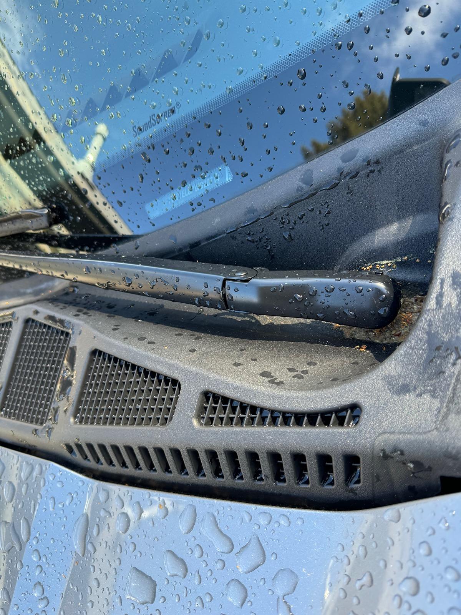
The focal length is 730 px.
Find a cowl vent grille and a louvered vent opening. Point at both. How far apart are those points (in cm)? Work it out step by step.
Cowl vent grille: at (269, 417), depth ≈ 41.8 cm
Louvered vent opening: at (219, 465), depth ≈ 44.1 cm
Gap in the image plane ≈ 4.4 cm
Depth gap = 44.1 - 41.8 = 2.3 cm
Total distance = √(gap in the image plane² + depth gap²) = √(4.4² + 2.3²) = 5.0 cm
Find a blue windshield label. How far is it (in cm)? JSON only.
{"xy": [190, 191], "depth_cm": 49.8}
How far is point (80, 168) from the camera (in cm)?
53.9
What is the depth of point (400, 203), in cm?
44.3
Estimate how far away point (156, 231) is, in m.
0.526
